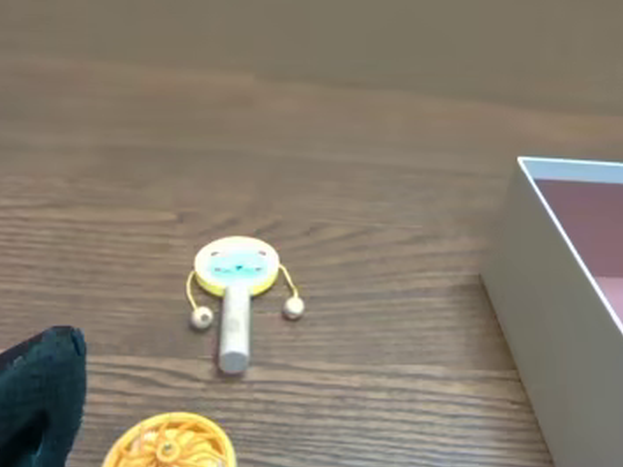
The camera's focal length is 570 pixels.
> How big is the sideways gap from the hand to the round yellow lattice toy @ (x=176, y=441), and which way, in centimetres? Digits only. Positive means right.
-7.6
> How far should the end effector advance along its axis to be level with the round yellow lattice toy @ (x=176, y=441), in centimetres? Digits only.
8.3
